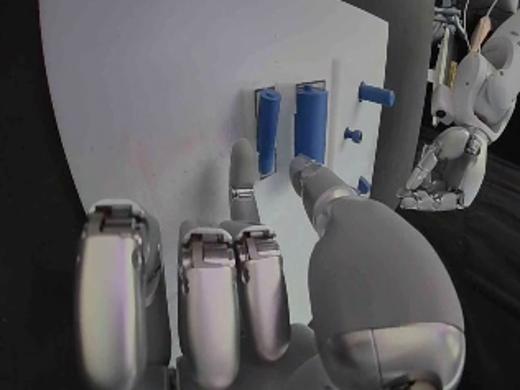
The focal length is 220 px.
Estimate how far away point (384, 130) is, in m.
0.384
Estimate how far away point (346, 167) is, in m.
0.288
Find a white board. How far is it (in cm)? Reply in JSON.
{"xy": [155, 74], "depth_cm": 10.0}
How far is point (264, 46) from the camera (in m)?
0.146
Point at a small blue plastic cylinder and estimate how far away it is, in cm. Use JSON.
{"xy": [311, 101], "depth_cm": 16.1}
